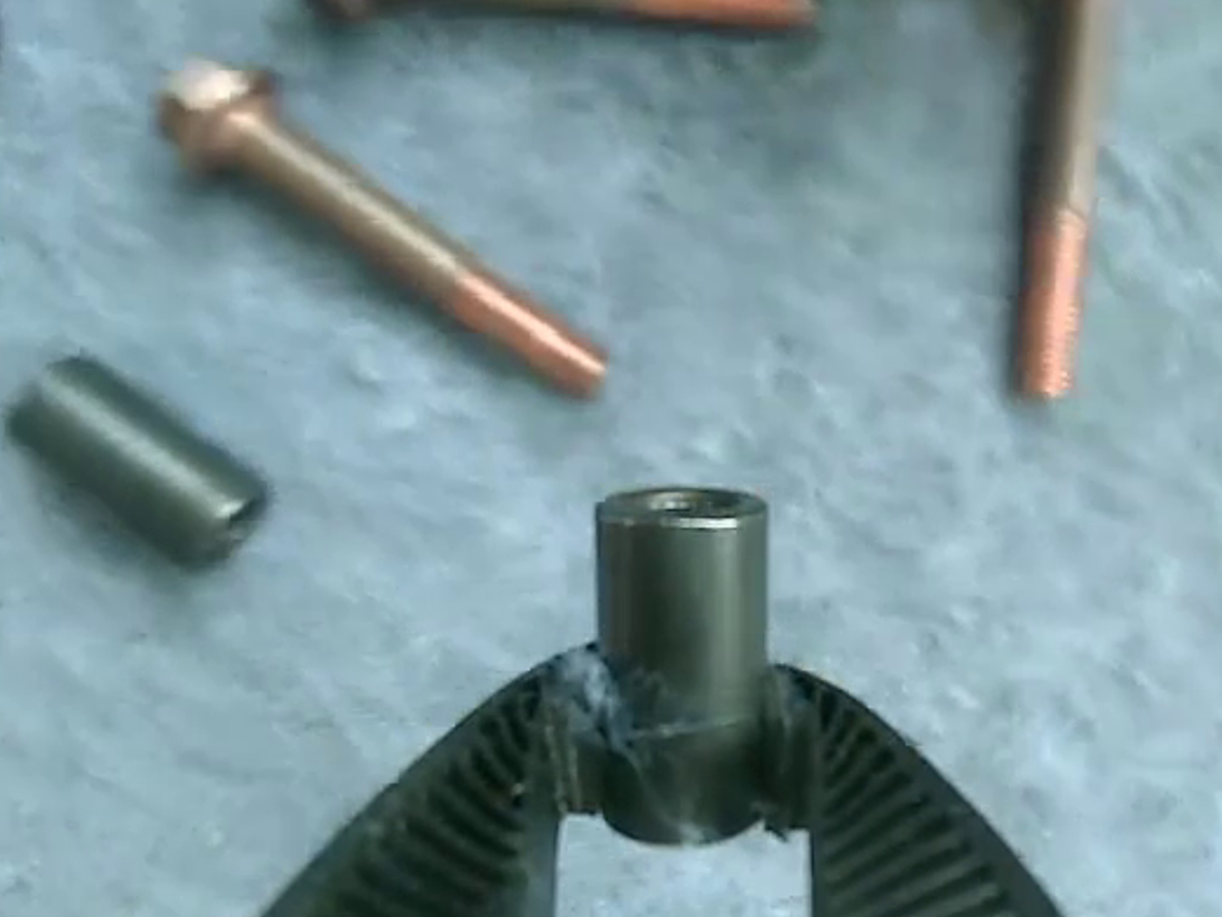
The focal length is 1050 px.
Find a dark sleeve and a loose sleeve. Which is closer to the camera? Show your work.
Dark sleeve: at (683, 585), depth ≈ 9.7 cm
Loose sleeve: at (139, 460), depth ≈ 15.9 cm
Compare the depths: 9.7 < 15.9
Closer to the camera: dark sleeve
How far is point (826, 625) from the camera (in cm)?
18.0
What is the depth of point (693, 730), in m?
0.101
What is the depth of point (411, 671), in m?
0.177
